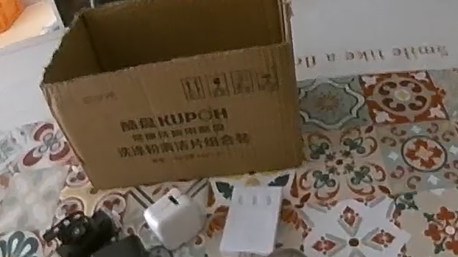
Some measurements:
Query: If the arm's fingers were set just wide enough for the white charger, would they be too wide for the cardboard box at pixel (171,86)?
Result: No.
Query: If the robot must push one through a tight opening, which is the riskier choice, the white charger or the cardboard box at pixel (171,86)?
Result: The cardboard box.
